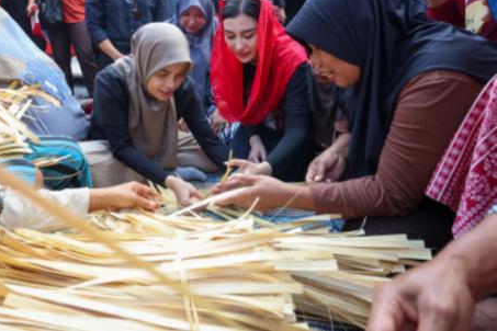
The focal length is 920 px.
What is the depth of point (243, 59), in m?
3.140
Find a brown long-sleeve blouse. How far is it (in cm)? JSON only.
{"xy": [405, 149], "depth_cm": 222.4}
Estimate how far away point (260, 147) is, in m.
3.157
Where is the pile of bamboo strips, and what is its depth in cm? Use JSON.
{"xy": [10, 118], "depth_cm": 280.5}
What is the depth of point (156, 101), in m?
3.227
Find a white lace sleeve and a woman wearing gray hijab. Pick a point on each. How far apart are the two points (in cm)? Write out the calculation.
White lace sleeve: at (36, 216), depth ≈ 205.0 cm
Woman wearing gray hijab: at (153, 109), depth ≈ 320.2 cm
Gap across the image ≈ 35.4 cm
Depth gap = 320.2 - 205.0 = 115.2 cm
Distance = sqrt(gap across the image^2 + depth gap^2) = sqrt(35.4^2 + 115.2^2) = 120.5 cm
